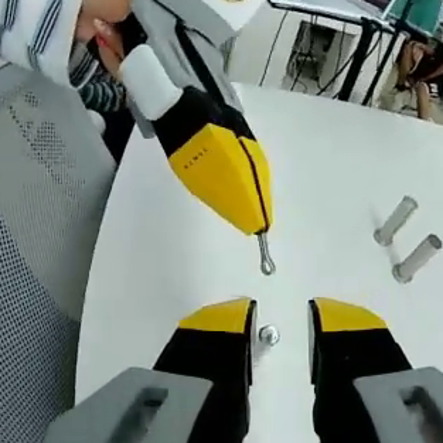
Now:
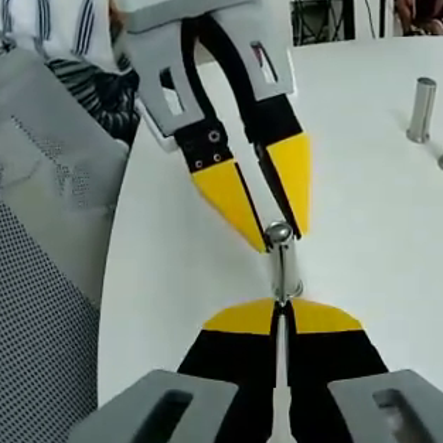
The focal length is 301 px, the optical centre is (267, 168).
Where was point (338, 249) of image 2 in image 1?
[293, 330]
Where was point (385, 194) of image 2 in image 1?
[341, 289]
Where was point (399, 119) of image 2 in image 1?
[373, 218]
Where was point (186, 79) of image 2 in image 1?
moved
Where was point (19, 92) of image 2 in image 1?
[26, 77]
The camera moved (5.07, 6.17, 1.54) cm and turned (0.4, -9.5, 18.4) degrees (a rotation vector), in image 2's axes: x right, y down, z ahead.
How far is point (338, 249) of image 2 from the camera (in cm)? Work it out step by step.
Same point in image 1: (293, 330)
Lens distortion: too large to triangulate
Depth by eye ≈ 19.9 cm
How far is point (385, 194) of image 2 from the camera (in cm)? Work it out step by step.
Same point in image 1: (341, 289)
Lens distortion: too large to triangulate
Depth by eye ≈ 23.3 cm
